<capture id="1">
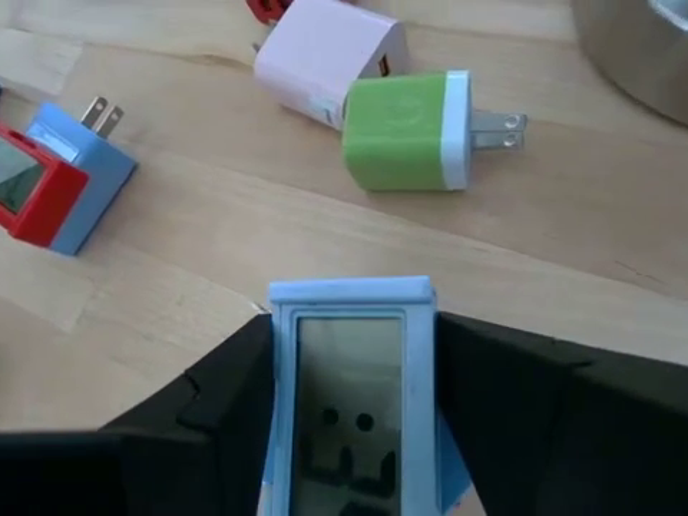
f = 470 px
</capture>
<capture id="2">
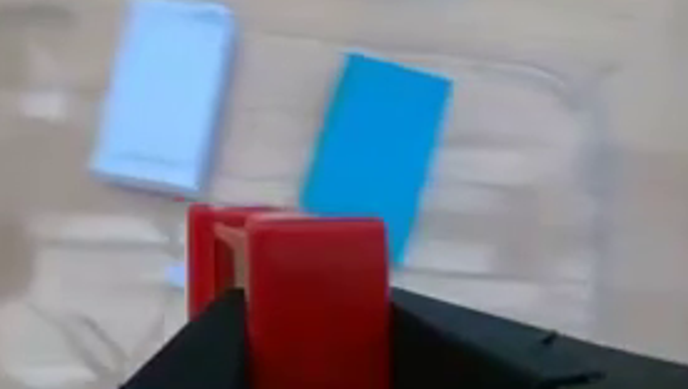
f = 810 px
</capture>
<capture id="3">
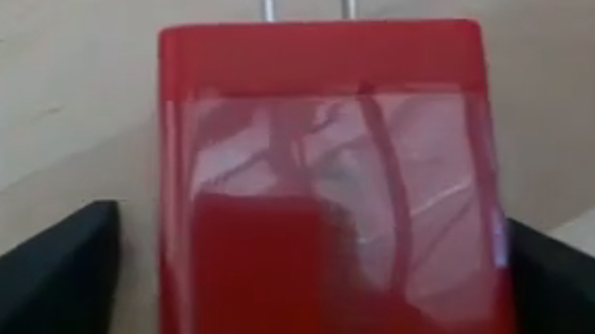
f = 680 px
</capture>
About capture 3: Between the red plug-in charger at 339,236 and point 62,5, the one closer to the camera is the red plug-in charger at 339,236.
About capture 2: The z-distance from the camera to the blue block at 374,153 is 252 mm.
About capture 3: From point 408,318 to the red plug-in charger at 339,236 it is 12 mm.
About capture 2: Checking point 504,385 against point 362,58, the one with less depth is point 504,385.
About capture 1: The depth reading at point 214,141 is 204 mm.
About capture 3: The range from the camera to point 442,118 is 86 mm.
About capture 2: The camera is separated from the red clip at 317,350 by 89 mm.
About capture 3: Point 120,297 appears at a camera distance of 105 mm.
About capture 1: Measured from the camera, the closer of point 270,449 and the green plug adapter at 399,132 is point 270,449.
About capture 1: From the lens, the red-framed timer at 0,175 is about 180 mm away.
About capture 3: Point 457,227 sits 84 mm from the camera.
